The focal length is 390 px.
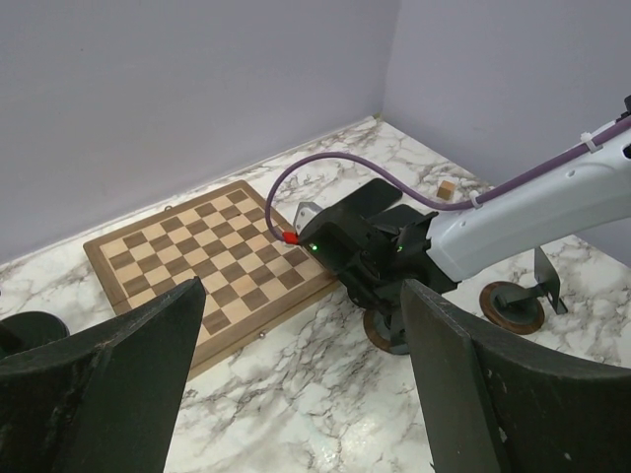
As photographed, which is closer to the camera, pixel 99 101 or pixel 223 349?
pixel 223 349

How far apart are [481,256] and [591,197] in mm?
104

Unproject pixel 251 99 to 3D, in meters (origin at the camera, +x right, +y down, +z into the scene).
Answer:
(-0.123, -0.265, 0.717)

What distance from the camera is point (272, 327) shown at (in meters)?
0.536

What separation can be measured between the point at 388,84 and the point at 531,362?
0.967 meters

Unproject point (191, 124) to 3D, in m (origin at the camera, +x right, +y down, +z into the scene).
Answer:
(-0.219, -0.203, 0.668)

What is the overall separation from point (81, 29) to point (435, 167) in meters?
0.661

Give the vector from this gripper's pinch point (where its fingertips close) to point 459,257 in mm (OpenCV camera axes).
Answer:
(143, -3, 223)

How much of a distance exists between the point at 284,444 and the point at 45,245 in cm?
49.6

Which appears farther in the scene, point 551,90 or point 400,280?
point 551,90

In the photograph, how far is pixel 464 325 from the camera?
0.097 meters

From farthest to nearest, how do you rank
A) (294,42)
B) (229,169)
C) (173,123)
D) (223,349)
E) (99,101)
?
(229,169) > (294,42) > (173,123) > (99,101) > (223,349)

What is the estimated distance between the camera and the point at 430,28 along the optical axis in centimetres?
78.9

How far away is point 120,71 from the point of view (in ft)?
1.793

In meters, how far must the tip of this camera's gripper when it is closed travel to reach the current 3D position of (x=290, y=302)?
0.400

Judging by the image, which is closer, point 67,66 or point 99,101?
point 67,66

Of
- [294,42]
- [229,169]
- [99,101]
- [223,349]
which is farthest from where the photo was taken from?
[229,169]

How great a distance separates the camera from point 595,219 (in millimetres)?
293

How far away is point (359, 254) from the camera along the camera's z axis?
1.383 feet

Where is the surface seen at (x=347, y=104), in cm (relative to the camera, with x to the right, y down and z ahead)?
(6.8, -31.7, 89.8)

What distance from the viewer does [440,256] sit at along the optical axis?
1.244ft

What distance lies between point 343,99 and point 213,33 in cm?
35.4

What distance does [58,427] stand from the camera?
68 millimetres

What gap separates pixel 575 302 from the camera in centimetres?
59.8

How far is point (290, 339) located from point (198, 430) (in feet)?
0.512

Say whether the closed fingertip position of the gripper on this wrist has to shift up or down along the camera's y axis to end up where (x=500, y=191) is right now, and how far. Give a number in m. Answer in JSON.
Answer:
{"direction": "up", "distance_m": 0.062}

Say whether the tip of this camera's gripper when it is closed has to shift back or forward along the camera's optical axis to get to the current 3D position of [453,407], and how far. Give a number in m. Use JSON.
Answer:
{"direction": "back", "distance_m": 0.054}
